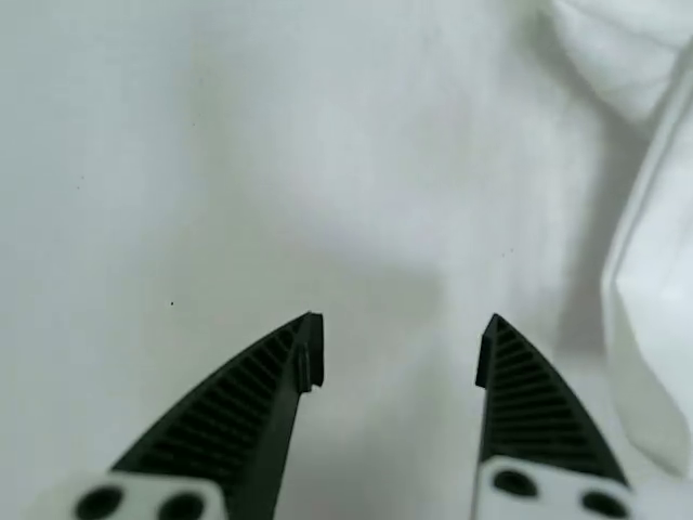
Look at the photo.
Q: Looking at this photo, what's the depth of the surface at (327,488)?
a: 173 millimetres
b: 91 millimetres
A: a: 173 millimetres
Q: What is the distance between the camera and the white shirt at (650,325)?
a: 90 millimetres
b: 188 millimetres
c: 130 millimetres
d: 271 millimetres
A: c: 130 millimetres
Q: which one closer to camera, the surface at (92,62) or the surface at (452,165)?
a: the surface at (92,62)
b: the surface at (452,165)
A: b: the surface at (452,165)
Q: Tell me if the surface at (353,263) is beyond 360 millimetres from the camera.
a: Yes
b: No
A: b: No
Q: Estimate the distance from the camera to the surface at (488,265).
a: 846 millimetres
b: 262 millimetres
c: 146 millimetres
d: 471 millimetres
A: c: 146 millimetres
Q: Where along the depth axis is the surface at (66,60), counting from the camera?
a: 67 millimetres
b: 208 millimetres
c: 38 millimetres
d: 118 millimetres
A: b: 208 millimetres
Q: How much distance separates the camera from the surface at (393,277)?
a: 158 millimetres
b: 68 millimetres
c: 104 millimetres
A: a: 158 millimetres
